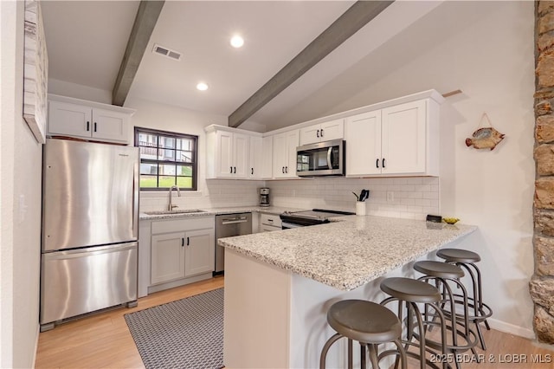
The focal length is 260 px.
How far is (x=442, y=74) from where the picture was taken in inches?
108

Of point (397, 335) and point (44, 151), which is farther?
point (44, 151)

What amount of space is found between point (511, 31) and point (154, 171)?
433 centimetres

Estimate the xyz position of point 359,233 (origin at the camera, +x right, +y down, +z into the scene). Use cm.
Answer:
(64, 38, 199)

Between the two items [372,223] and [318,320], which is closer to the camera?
[318,320]

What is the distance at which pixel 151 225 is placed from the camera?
119 inches

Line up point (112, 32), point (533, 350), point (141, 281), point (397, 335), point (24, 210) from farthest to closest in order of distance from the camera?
point (141, 281) > point (112, 32) > point (533, 350) > point (24, 210) > point (397, 335)

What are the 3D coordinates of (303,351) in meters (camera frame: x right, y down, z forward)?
(0.13, 0.82, 1.26)

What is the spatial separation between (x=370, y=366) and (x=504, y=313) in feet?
5.36

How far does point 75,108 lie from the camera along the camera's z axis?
273 centimetres

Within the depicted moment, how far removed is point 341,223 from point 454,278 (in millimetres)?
991

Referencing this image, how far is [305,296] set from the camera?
1280 mm

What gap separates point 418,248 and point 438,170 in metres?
1.60

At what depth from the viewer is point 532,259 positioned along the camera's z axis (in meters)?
2.23

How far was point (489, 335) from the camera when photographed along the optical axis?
2.29m

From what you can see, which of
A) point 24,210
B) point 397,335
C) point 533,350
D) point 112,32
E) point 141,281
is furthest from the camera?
point 141,281

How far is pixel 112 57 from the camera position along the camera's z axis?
2.73 meters

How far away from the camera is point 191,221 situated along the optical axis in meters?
3.33

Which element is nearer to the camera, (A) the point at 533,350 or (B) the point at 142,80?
(A) the point at 533,350

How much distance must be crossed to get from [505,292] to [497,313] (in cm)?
23

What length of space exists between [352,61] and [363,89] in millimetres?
399

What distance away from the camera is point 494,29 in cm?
243

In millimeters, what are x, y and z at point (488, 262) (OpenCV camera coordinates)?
(2026, 742, 2447)
